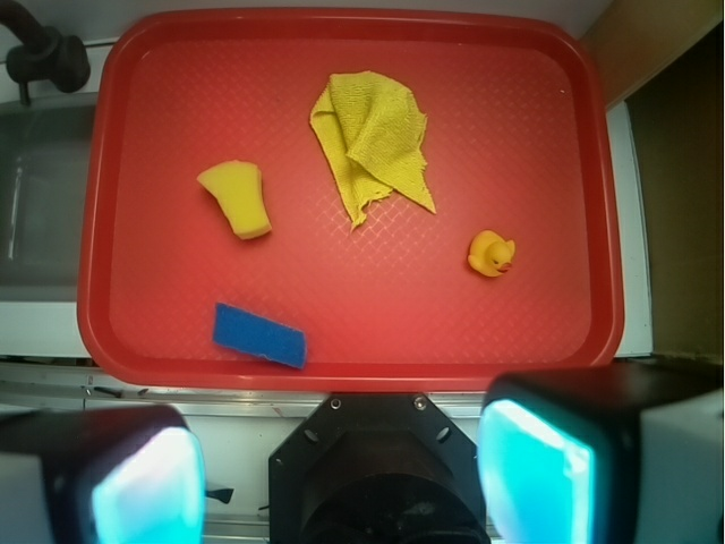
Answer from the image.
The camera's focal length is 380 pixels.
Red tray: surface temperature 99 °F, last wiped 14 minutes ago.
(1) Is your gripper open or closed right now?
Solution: Open, fingers wide apart
(2) width of the blue sponge @ (261, 333)? Tell me briefly.
Solution: The blue sponge @ (261, 333) measures 2.8 centimetres across.
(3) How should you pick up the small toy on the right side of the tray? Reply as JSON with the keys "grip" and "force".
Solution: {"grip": "close the fingers around the sides of its body", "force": "gentle"}
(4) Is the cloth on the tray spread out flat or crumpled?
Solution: The cloth is loosely folded and crumpled rather than spread flat.
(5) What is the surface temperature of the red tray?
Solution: 99 °F
